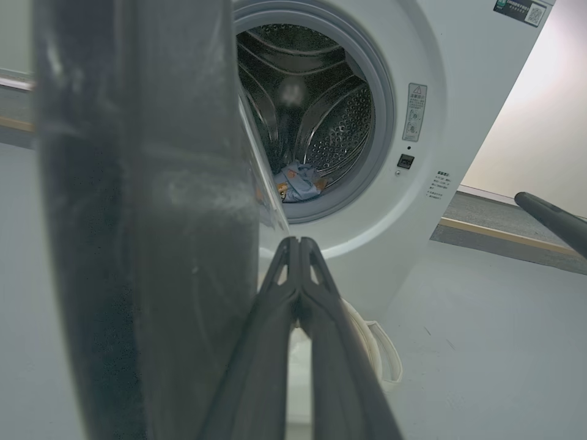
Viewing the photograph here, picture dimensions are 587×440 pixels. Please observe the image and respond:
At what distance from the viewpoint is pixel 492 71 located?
36.9 centimetres

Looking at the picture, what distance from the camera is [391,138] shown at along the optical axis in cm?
44.7

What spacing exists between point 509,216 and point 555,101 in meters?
0.509

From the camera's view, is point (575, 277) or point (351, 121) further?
point (575, 277)

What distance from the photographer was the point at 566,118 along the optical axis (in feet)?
3.660

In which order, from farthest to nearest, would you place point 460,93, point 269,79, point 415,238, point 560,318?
1. point 560,318
2. point 269,79
3. point 415,238
4. point 460,93

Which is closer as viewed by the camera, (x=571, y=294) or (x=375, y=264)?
(x=375, y=264)

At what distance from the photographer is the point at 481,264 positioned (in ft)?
3.740

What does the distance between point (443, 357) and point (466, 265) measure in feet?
1.663

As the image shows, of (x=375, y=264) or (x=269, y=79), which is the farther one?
(x=269, y=79)

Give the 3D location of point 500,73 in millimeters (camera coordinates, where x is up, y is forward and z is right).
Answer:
(195, 369, 274)

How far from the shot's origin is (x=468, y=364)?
0.734 meters

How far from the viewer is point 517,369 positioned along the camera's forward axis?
0.745 meters

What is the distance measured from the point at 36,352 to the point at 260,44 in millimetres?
780

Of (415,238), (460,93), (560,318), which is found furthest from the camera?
(560,318)

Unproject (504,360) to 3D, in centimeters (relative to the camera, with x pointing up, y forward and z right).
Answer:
(-37.7, 76.3, 56.3)

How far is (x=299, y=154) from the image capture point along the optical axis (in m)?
0.826

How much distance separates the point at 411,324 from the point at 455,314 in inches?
7.02

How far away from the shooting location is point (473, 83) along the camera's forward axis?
380 mm

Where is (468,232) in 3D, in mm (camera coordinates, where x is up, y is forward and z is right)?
(-53, 1192, 719)

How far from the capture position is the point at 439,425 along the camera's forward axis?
0.590 m

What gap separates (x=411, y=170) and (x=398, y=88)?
13.1 cm

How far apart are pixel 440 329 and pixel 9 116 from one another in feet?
5.587
